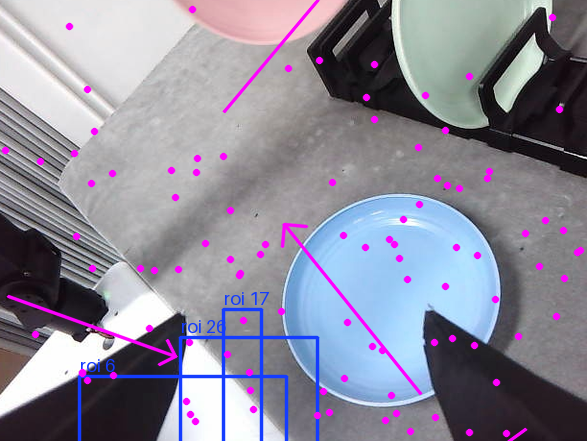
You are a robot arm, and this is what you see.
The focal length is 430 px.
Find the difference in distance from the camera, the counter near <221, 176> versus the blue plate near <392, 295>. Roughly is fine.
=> 0.22m farther.
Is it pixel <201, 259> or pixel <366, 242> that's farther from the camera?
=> Farther: pixel <201, 259>
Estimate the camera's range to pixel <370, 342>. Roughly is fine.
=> The depth is 0.39m.
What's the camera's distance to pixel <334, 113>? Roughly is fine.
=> Looks like 0.57m.
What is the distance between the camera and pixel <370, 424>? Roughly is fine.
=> Its depth is about 0.36m.
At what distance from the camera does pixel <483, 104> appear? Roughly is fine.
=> Estimated at 0.40m.
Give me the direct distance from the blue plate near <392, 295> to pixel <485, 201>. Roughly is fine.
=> Best guess: 0.13m.
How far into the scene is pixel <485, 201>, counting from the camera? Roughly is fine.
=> 0.41m.
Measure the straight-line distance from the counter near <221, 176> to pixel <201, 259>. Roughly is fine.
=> My estimate is 0.13m.
